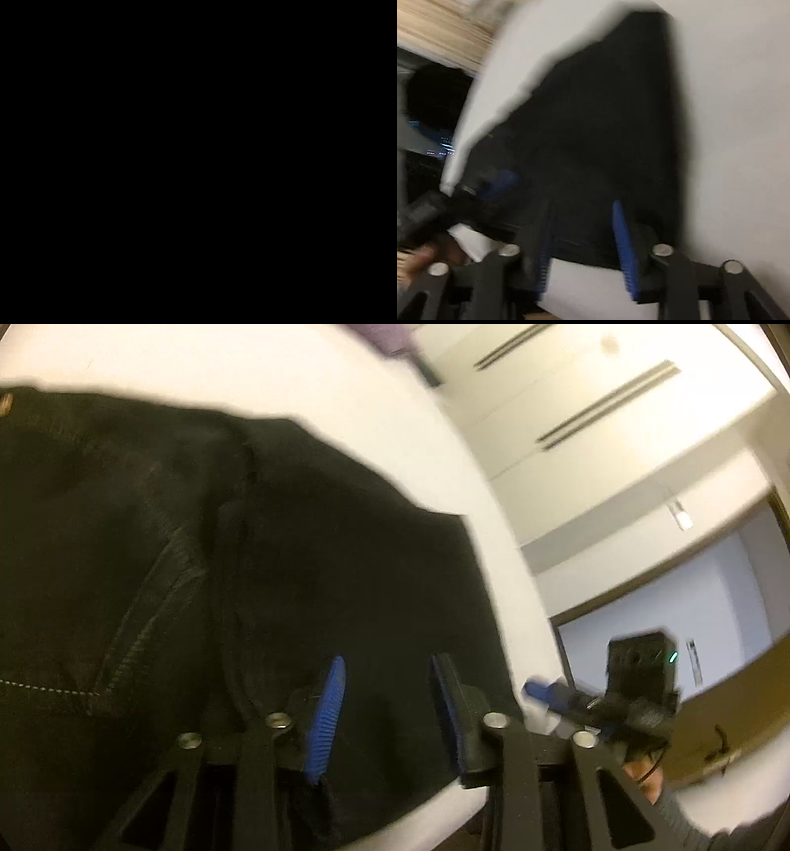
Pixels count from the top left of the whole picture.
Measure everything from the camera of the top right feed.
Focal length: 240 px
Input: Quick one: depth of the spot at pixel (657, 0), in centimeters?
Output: 25.6 centimeters
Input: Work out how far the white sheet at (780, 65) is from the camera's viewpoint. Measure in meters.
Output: 0.128 meters
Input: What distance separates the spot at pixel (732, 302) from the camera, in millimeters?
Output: 53 millimeters
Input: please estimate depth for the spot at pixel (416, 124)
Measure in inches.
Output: 64.8 inches
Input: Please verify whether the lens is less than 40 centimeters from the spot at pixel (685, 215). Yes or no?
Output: yes
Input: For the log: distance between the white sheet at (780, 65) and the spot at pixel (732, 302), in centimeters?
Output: 16.2 centimeters
